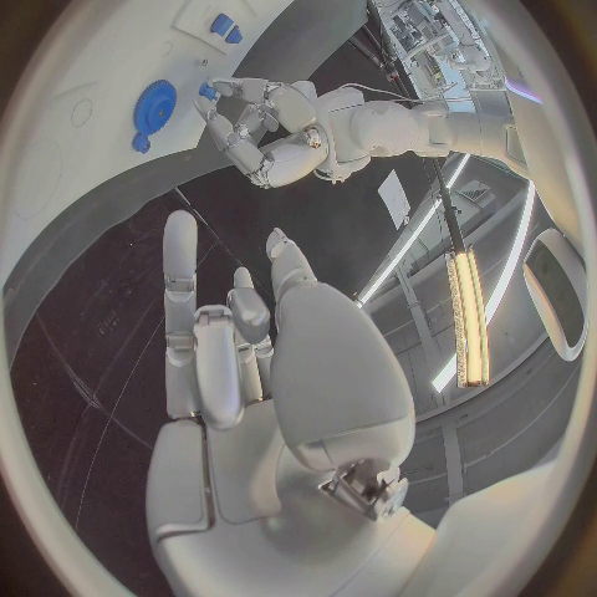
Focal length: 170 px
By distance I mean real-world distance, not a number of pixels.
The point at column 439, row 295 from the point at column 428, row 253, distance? 0.72 metres
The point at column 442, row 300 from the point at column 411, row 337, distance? 0.81 metres
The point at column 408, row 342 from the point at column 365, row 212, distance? 2.04 metres
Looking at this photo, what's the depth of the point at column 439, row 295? 2.14 metres
